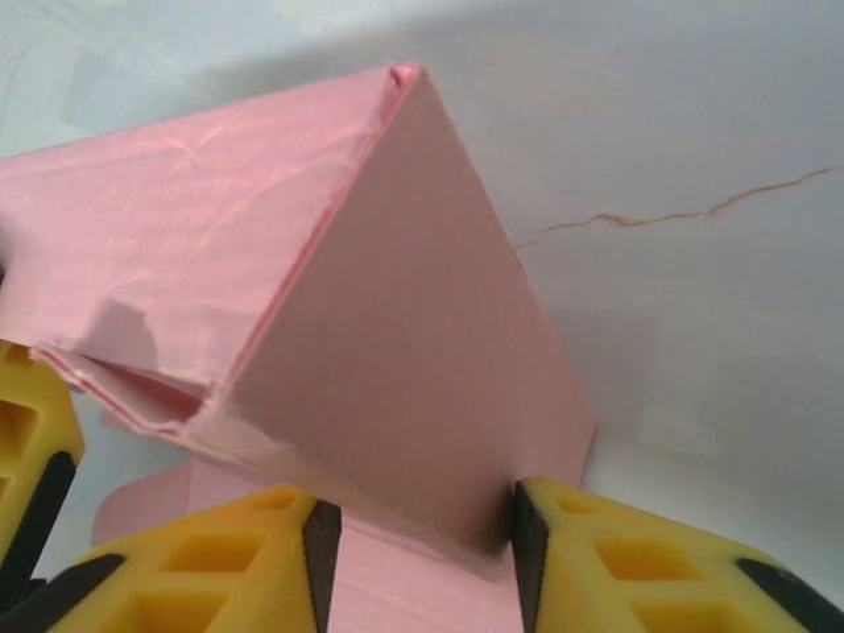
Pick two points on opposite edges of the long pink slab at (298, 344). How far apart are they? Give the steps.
Real size ≈ 6.1 cm
Edge pixels: (94, 395), (529, 288)
Apparent size = √((529 - 94)² + (395 - 288)²) = 448 px
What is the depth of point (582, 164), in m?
0.139
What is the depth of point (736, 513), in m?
0.109
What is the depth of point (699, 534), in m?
0.069
